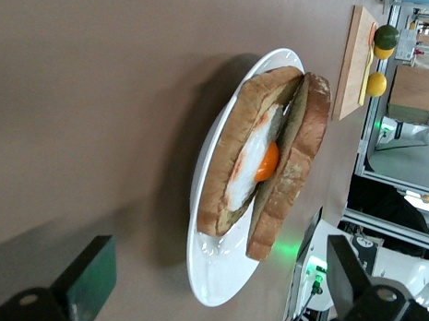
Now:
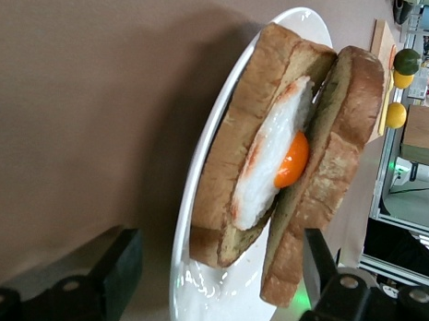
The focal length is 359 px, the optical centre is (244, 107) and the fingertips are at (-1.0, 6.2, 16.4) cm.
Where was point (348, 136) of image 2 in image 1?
[303, 150]
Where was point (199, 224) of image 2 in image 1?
[202, 209]
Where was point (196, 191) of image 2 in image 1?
[201, 193]
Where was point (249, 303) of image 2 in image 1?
[239, 258]
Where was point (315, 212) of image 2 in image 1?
[281, 200]
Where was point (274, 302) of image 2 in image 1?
[255, 258]
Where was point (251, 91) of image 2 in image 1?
[235, 126]
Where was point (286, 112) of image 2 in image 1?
[260, 135]
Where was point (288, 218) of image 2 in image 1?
[264, 202]
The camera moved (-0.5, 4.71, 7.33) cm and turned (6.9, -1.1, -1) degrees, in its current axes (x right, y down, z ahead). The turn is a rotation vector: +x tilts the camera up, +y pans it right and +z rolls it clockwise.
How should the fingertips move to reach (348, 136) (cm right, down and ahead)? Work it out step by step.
In image 1: (303, 150)
Lens distortion: small
With the camera's turn undone = (303, 150) rotated by (-6.9, 1.1, 1) degrees = (310, 196)
Shift in y = 196 - 136 = 60 px
Pixels from centre = 196 - 107 = 89 px
Depth = (focal length · move down - pixels from centre · move ahead) / shift = (359 · 4.71 - 89 · 7.33) / 60 = (1690.89 - 652.37) / 60 = 1038.52 / 60 = 17.3 cm
Right of the camera = (x - centre x) · depth / focal length = (348 - 244) · 17.3 / 359 = 5.0 cm
Down from the camera = (y - centre y) · depth / focal length = (136 - 107) · 17.3 / 359 = 1.4 cm
From the fingertips = (right, down, depth) - fingertips = (5.0, 1.4, 17.3) - (-1.0, 6.2, 16.4) = (6.0, -4.8, 0.9) cm
If I closed now, would that point be between the fingertips? no
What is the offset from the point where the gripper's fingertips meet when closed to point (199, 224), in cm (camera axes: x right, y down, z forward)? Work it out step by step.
In image 1: (202, 209)
Lens distortion: small
With the camera's turn undone = (202, 209) rotated by (-6.9, 1.1, 1) degrees = (205, 257)
Shift in y = 257 - 224 = 33 px
Pixels from centre = 257 - 107 = 150 px
Depth = (focal length · move down - pixels from centre · move ahead) / shift = (359 · 4.71 - 150 · 7.33) / 33 = (1690.89 - 1099.5) / 33 = 591.39 / 33 = 17.9 cm
Right of the camera = (x - centre x) · depth / focal length = (199 - 244) · 17.9 / 359 = -2.2 cm
Down from the camera = (y - centre y) · depth / focal length = (224 - 107) · 17.9 / 359 = 5.8 cm
From the fingertips = (right, down, depth) - fingertips = (-2.2, 5.8, 17.9) - (-1.0, 6.2, 16.4) = (-1.2, -0.4, 1.5) cm
If I closed now, would that point be between the fingertips? maybe
